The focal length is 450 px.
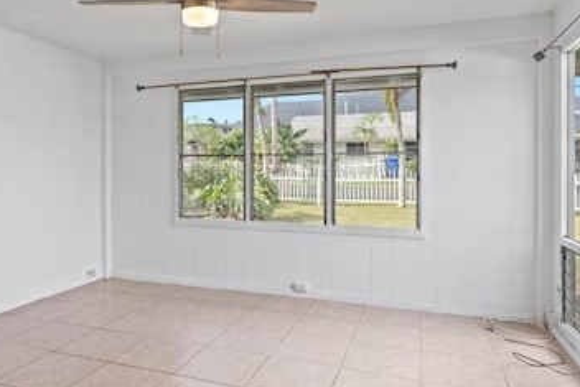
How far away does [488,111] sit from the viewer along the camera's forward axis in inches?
163

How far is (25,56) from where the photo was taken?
4.03m

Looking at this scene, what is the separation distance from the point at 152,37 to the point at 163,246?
2.34 m

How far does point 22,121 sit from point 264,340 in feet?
9.97

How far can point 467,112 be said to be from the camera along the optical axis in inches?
165

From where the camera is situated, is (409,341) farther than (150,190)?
No

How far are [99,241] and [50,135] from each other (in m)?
1.43

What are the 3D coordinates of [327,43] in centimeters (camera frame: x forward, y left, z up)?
(445, -35, 150)

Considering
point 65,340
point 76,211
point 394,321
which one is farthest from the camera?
point 76,211

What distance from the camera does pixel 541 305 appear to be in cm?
409

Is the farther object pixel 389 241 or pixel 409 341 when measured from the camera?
pixel 389 241

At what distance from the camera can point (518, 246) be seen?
4141 mm

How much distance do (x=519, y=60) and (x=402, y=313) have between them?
2445mm

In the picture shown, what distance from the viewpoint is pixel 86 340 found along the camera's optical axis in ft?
11.1

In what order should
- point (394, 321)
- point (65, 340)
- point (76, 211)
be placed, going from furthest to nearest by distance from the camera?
1. point (76, 211)
2. point (394, 321)
3. point (65, 340)

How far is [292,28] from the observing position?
4093 millimetres

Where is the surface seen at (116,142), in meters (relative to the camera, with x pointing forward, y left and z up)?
(5.19, 2.12, 0.62)

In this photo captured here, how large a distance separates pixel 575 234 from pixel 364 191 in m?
1.70

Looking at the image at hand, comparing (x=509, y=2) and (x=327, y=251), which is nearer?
(x=509, y=2)

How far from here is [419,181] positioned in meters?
4.34

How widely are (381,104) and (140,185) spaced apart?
2850 mm

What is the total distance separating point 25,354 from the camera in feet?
10.1

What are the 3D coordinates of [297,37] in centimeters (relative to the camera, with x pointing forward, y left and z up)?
(437, -6, 155)
